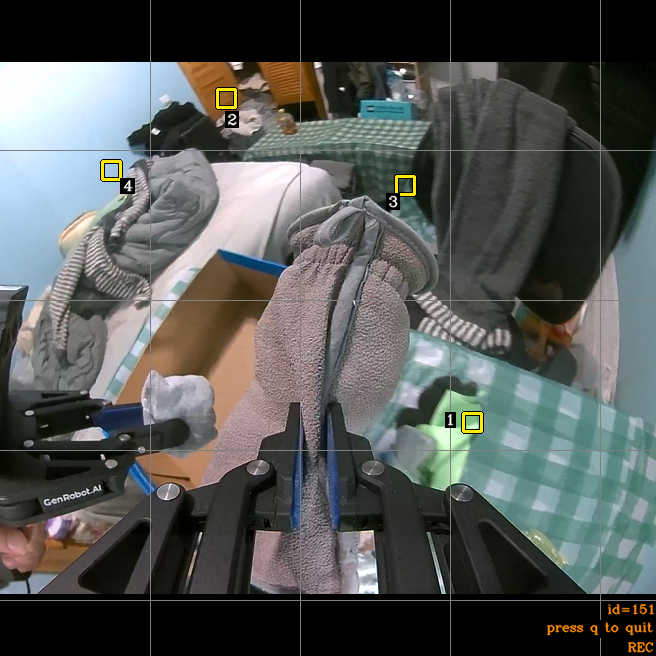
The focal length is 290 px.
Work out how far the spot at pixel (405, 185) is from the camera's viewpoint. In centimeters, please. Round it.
136 cm
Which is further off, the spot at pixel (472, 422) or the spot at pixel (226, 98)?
the spot at pixel (226, 98)
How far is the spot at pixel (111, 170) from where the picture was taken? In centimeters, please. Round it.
138 cm
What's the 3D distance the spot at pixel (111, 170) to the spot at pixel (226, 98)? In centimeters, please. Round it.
119 cm
